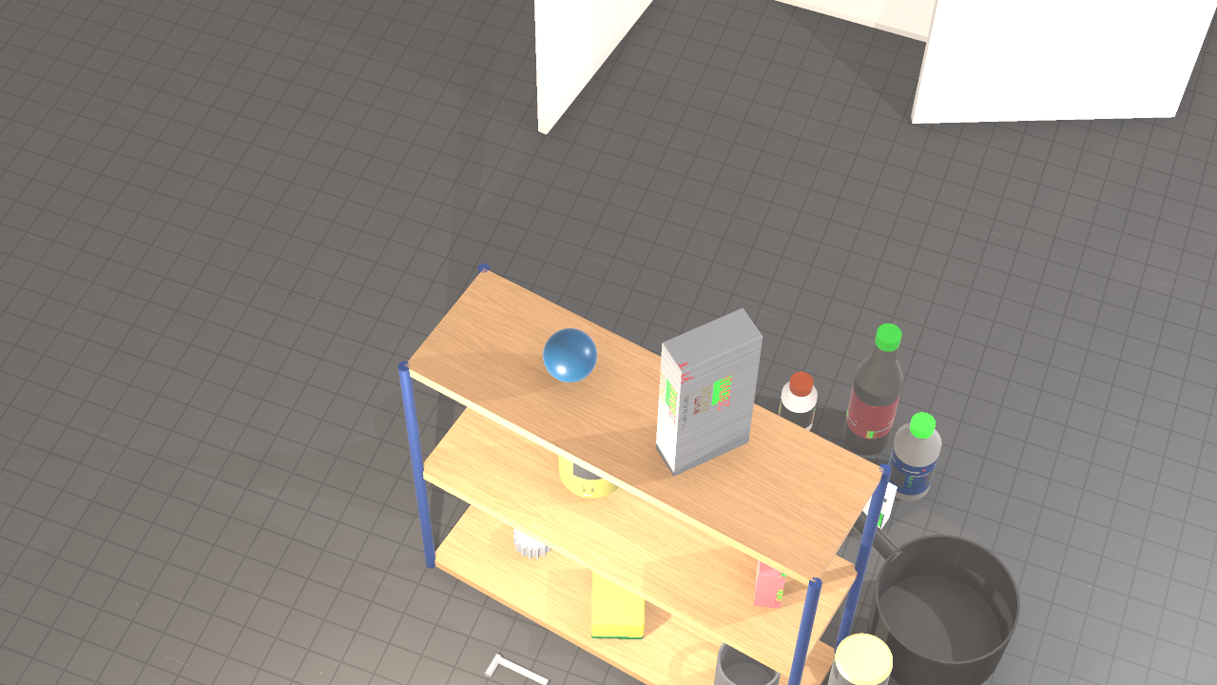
How far does the bottle located at (875, 395) sit from the box located at (707, 391) (centimeters)? -> ~57 cm
How far does the camera sit from pixel (382, 667) (centimeters)? -> It's about 228 cm away.
Estimate the true distance between pixel (377, 623) and the pot located at (941, 608). Use centimeters. -> 69 cm
Where along the depth axis is pixel (52, 275), counting from the camera (centimeters)? -> About 261 cm from the camera.
How far away does the pot located at (941, 608) sit from the point where this was shot (centimeters)? -> 233 cm from the camera.
